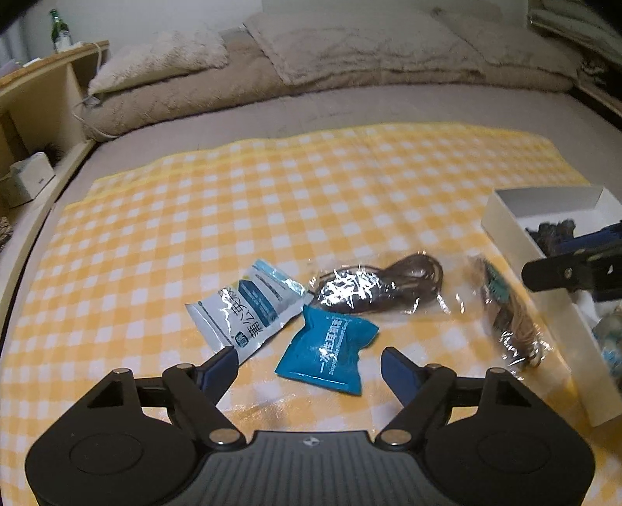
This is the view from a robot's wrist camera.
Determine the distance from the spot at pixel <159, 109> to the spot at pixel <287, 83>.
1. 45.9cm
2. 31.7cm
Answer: 2. 31.7cm
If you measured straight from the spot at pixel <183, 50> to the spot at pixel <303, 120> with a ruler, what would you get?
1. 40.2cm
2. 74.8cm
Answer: 1. 40.2cm
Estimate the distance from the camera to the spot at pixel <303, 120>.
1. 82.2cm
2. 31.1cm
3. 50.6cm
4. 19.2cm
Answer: 3. 50.6cm
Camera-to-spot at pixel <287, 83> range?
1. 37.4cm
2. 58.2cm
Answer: 2. 58.2cm
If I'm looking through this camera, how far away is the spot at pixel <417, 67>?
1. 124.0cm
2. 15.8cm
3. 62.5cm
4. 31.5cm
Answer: 3. 62.5cm
